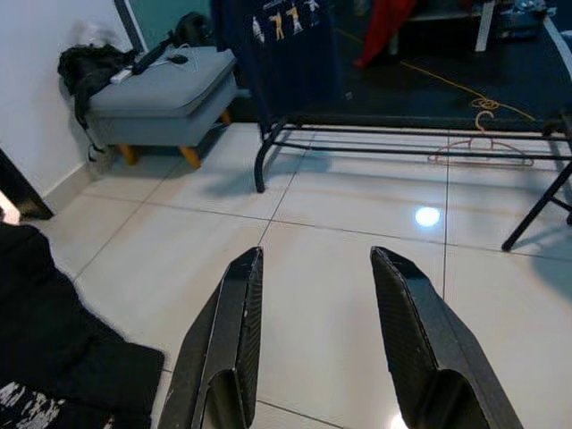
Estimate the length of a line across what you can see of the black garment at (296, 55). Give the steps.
Real size ~ 28.9 cm
Endpoints: (239, 65), (336, 49)
Apparent size = sqrt((336 - 239)**2 + (65 - 49)**2) = 98 px
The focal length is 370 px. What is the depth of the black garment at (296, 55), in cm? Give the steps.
Depth = focal length * real size / apparent size = 370 * 28.9 / 98 = 109.1 cm
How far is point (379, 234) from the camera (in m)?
1.073
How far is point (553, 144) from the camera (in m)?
1.270
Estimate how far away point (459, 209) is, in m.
1.103
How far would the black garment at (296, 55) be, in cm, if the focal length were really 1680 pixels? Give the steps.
Depth = focal length * real size / apparent size = 1680 * 28.9 / 98 = 495.4 cm
